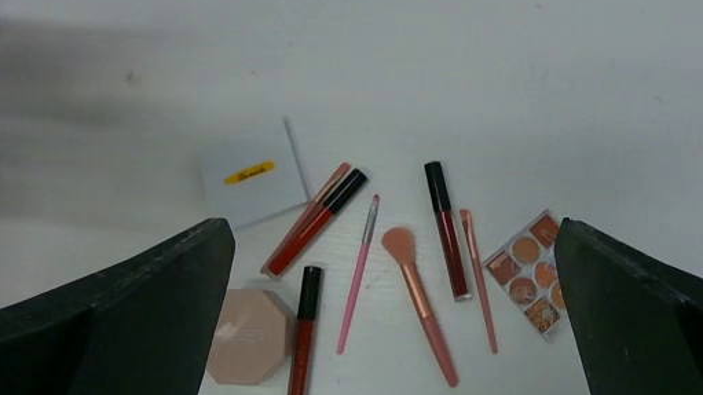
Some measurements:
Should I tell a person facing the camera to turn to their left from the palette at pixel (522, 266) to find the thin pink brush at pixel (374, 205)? no
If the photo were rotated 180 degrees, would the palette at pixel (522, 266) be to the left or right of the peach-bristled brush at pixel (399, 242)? left
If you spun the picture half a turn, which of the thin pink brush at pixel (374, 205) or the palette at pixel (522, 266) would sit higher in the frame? the palette
